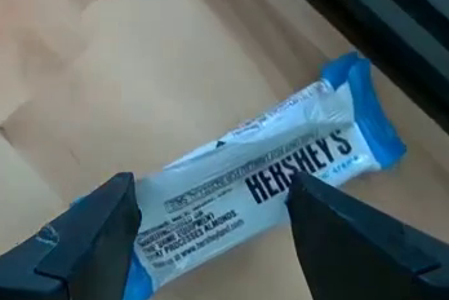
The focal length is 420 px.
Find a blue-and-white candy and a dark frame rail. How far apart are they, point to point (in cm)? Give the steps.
Blue-and-white candy: pixel (254, 184), depth ≈ 11.3 cm
Dark frame rail: pixel (441, 36), depth ≈ 11.1 cm
Difference across the image ≈ 6.3 cm
Depth difference = 11.3 - 11.1 = 0.2 cm
Total distance = √(difference across the image² + depth difference²) = √(6.3² + 0.2²) = 6.3 cm
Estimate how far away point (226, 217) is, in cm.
11.3
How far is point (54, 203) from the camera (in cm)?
12.4
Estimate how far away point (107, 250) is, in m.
0.076
